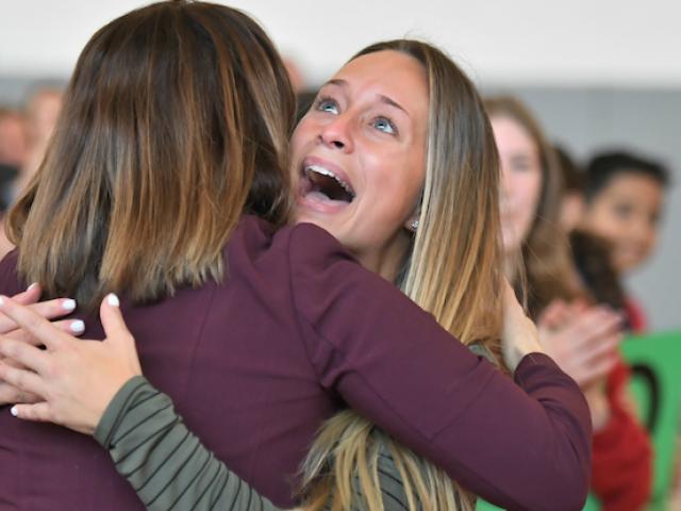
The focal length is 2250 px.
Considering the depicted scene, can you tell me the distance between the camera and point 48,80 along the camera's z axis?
27.3 feet

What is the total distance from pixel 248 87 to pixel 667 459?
162 inches

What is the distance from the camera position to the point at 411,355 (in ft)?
8.21

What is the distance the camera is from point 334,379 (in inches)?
100

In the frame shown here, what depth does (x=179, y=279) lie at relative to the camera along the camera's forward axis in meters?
2.55

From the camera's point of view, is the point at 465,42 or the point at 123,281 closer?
the point at 123,281

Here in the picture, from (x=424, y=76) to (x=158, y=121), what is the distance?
27.0 inches

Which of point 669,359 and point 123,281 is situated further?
point 669,359

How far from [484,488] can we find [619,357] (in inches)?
129

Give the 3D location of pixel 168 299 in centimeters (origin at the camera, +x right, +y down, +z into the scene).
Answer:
(-20, 5, 258)

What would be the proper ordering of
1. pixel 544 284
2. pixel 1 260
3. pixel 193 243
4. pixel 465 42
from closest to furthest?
1. pixel 193 243
2. pixel 1 260
3. pixel 544 284
4. pixel 465 42

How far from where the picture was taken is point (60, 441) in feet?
8.50

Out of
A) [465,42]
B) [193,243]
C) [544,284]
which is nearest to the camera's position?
[193,243]

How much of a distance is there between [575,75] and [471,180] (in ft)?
18.8

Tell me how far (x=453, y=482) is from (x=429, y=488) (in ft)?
0.15

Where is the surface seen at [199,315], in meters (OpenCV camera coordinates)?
(-0.16, 0.07, 2.55)

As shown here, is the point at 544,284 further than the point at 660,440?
No

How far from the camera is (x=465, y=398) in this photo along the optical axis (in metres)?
2.50

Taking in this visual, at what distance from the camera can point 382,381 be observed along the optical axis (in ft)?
8.19

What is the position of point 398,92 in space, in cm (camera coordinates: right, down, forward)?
(8, -23, 317)

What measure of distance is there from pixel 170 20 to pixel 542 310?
2.63m

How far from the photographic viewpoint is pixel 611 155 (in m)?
8.73

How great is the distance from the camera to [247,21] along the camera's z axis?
113 inches
